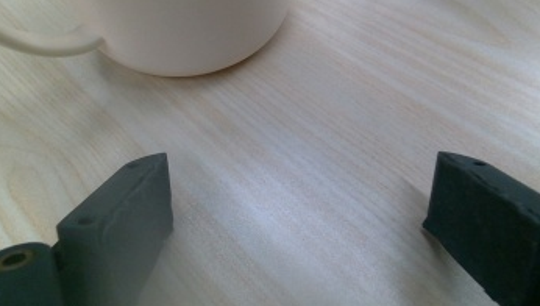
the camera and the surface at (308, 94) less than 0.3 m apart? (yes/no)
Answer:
yes
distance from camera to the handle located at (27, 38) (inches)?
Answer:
I'd say 3.8 in.
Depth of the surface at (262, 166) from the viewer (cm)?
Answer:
That's 11.3 cm.
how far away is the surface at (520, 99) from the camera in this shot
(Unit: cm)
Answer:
It's roughly 12.5 cm from the lens.
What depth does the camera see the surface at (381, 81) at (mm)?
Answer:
Roughly 130 mm from the viewpoint.
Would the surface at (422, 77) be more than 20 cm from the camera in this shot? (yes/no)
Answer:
no
